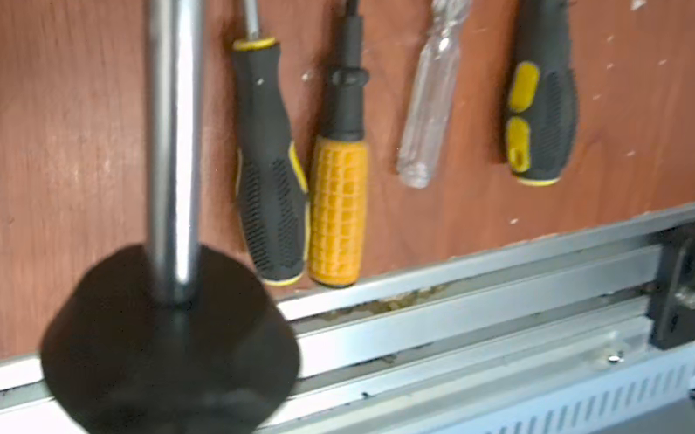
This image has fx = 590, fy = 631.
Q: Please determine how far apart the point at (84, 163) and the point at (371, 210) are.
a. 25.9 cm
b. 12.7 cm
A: b
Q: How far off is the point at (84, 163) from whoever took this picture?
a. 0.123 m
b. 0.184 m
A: b
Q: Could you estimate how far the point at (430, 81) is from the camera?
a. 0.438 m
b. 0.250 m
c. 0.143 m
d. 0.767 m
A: b
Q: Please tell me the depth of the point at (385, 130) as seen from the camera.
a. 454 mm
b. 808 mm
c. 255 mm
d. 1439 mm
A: c
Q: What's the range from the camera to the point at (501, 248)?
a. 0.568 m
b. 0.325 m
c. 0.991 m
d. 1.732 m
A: b
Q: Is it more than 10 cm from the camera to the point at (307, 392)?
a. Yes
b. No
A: a
